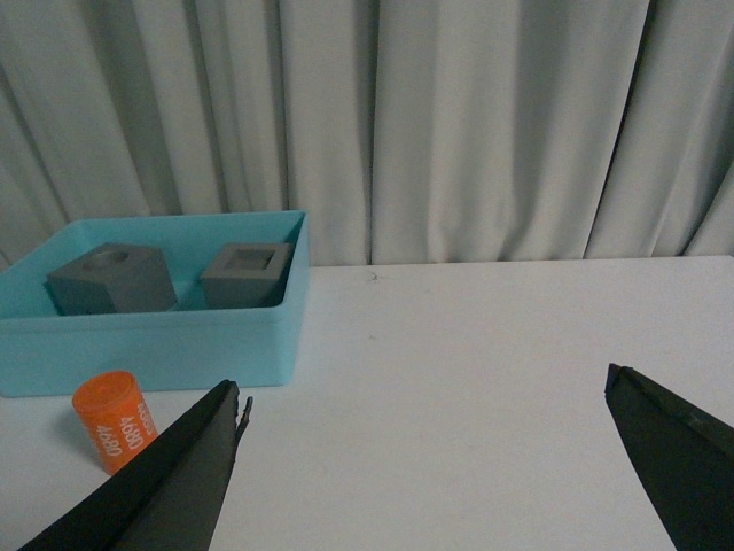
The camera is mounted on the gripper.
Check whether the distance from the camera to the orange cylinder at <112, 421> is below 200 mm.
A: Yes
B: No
B
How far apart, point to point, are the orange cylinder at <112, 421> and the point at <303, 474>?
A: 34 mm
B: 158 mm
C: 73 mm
B
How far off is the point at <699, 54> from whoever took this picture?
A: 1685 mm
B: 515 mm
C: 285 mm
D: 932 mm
B
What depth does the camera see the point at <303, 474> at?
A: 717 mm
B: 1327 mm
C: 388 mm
C
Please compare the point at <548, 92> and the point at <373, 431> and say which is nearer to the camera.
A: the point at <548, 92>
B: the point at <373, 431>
B
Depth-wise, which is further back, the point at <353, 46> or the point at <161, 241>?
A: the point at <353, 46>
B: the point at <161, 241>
B
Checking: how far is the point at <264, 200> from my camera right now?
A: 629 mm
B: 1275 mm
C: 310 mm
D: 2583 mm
A
